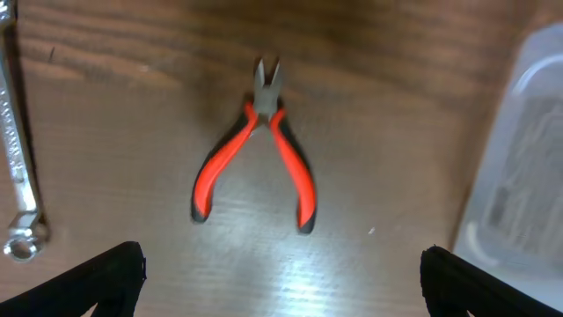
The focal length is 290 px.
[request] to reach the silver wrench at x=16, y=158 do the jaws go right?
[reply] Nope
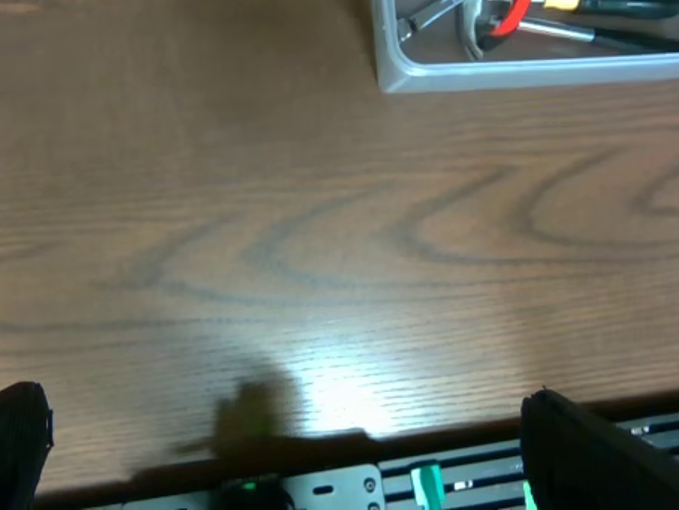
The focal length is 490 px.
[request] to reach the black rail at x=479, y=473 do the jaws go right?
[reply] Yep
